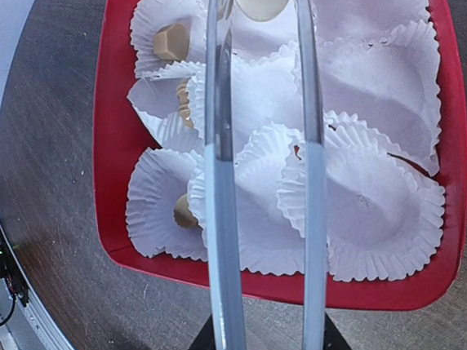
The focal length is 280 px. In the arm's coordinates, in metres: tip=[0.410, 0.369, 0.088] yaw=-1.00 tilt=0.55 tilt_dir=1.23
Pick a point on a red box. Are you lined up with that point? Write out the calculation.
Red box: pixel (122, 138)
Where the gripper would land: (283, 301)
Gap right in the picture: about -0.108 m
Gap up in the picture: about 0.079 m
Picture right, in the arm's axes = (cos(yaw), sin(yaw)) = (cos(-1.00), sin(-1.00)) = (0.540, -0.841)
Picture up, in the arm's axes = (-sin(yaw), cos(yaw)) = (0.841, 0.540)
Move = gap right * picture right + gap up * picture up = -0.108 * (0.540, -0.841) + 0.079 * (0.841, 0.540) = (0.008, 0.133) m
New position = tip + move = (0.410, 0.369) + (0.008, 0.133) = (0.418, 0.502) m
Length of the move = sqrt(0.008^2 + 0.133^2) = 0.133 m
Lined up (within 0.02 m)? 0.133 >= 0.02, so no
